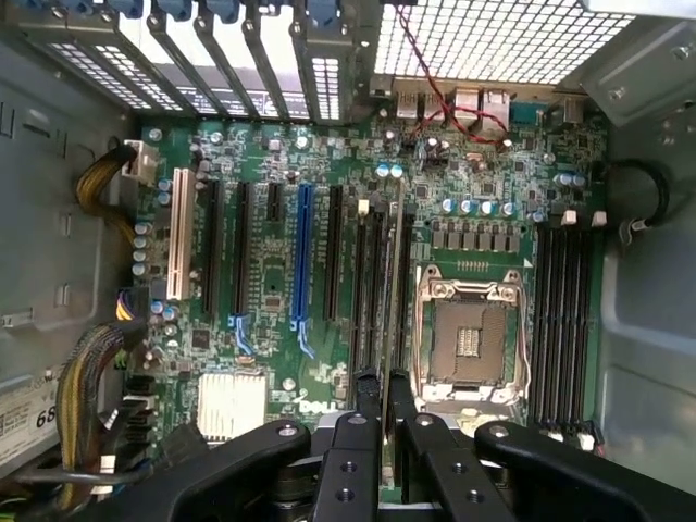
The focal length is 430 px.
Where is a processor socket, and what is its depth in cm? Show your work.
Pixel: (469, 337)
Edges: (465, 385), (471, 303)
Size in pixels = sqrt((471 - 465)**2 + (385 - 303)**2) = 82 px
Real size ~ 5.6 cm
Depth = focal length * real size / size in pixels = 430 * 5.6 / 82 = 29.4 cm
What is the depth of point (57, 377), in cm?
23.0
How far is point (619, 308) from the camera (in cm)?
27.9
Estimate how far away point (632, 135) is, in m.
0.265
